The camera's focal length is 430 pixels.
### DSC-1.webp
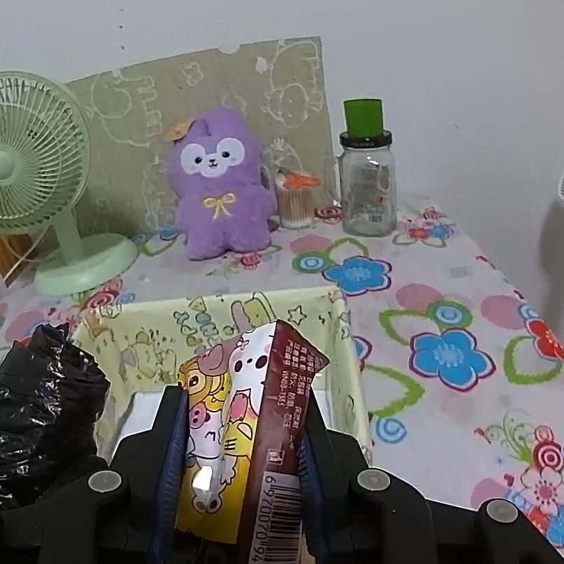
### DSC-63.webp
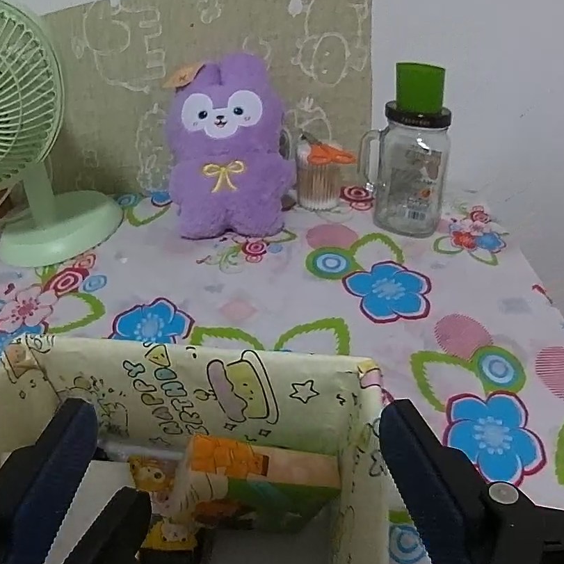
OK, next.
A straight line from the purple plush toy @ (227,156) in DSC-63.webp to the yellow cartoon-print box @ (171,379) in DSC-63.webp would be 30.1 cm long.
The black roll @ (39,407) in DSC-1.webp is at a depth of 11.8 cm.
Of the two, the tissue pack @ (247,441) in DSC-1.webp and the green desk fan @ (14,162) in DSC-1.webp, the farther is the green desk fan.
